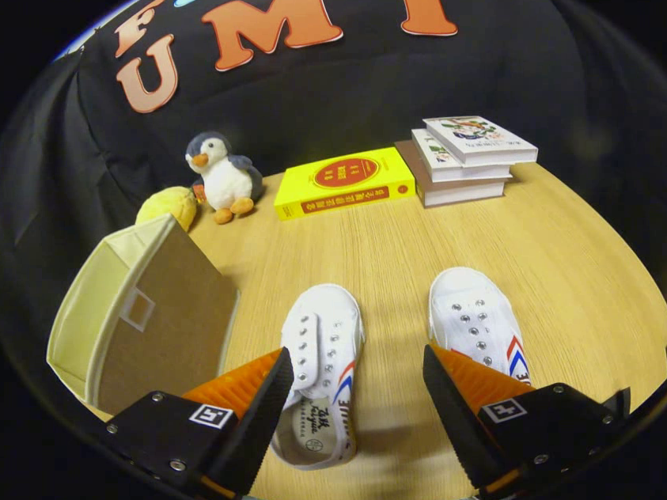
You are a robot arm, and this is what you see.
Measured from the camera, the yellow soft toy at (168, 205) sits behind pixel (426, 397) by 306 mm.
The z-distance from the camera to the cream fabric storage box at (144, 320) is 187 mm.
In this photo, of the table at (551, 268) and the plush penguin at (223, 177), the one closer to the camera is the table.
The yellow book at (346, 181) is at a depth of 475 mm.
